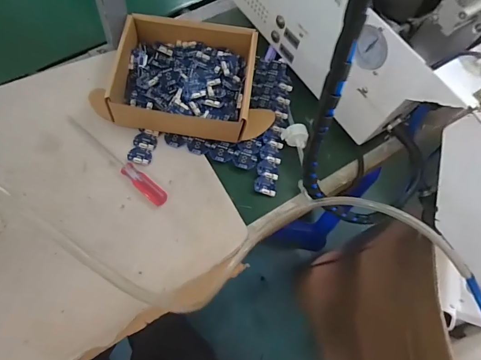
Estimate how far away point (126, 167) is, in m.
0.399
